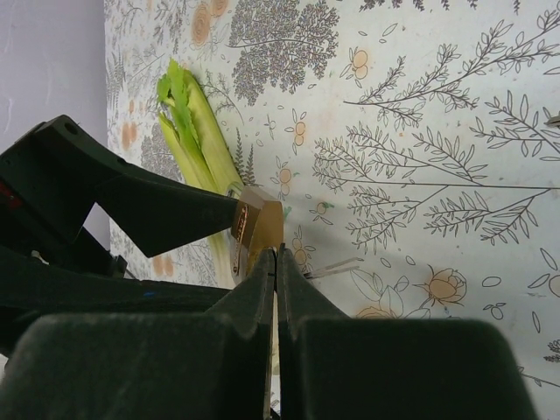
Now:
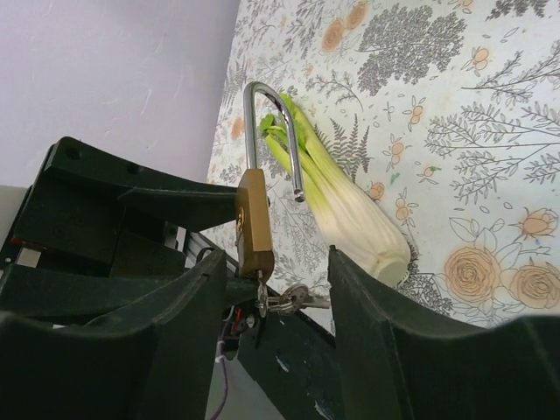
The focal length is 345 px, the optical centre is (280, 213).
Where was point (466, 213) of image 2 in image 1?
[367, 265]
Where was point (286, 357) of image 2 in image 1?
hidden
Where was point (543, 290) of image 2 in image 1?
hidden
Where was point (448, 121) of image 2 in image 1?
[334, 144]
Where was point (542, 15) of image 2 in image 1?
[421, 7]
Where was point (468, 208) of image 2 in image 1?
[368, 259]
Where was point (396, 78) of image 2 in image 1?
[273, 84]
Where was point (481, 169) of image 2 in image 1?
[377, 210]
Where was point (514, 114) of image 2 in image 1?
[406, 141]
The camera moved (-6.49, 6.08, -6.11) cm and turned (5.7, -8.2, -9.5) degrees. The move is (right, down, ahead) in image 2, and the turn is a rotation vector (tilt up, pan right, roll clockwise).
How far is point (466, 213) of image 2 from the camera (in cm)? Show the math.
In image 1: (367, 265)
Lens distortion: small
Without the rotation = (367, 265) rotated by (-5.7, 8.2, 9.5) degrees = (411, 323)
Parallax in y = 323 - 213 = 110 px
Pixels from centre = 323 - 213 = 110 px
Depth = (focal length * move down - pixels from centre * move ahead) / parallax = (345 * 6.08 - 110 * (-6.11)) / 110 = (2097.6 - (-672.1)) / 110 = 2769.7 / 110 = 25.2 cm
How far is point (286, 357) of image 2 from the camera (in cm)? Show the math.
In image 1: hidden, so can't triangulate
Depth by eye: about 42.2 cm
